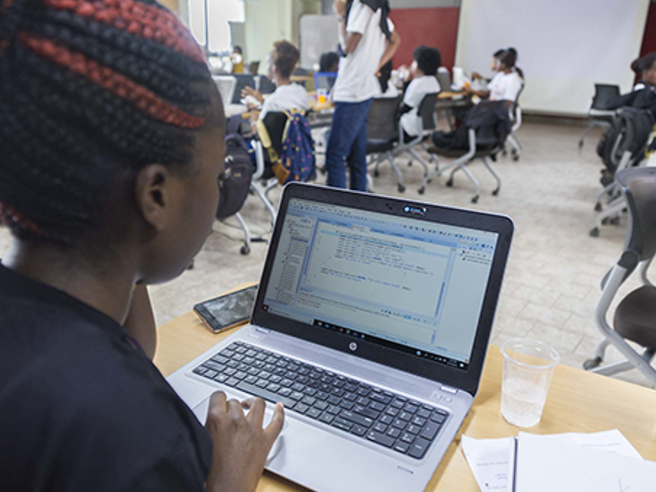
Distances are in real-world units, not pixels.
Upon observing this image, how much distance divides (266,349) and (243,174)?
2273mm

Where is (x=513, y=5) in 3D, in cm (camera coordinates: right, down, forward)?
(331, -432, 989)

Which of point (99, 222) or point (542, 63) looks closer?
point (99, 222)

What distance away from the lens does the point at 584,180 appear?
220 inches

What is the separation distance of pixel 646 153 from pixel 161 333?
13.1 feet

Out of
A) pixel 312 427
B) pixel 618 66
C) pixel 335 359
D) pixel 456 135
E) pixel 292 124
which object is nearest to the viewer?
pixel 312 427

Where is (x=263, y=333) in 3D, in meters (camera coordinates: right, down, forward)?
(-0.12, 0.16, 0.97)

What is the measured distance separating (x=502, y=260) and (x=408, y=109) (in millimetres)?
4792

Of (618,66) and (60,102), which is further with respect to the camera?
(618,66)

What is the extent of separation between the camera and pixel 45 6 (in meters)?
0.45

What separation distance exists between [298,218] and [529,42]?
10.3m

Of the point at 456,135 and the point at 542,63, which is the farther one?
the point at 542,63

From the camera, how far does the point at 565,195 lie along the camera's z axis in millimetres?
4995

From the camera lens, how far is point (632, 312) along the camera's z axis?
173 centimetres

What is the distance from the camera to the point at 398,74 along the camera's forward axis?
759 centimetres

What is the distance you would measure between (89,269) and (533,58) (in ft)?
35.3

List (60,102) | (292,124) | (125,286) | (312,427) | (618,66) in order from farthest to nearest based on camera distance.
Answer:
(618,66)
(292,124)
(312,427)
(125,286)
(60,102)

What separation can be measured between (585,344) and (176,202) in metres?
2.37

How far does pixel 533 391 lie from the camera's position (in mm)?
811

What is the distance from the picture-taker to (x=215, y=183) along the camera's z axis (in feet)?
1.95

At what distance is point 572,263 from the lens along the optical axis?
11.2 ft

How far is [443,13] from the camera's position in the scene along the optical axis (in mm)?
11046

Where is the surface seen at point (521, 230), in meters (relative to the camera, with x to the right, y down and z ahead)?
(1.41, -0.12, 4.03)
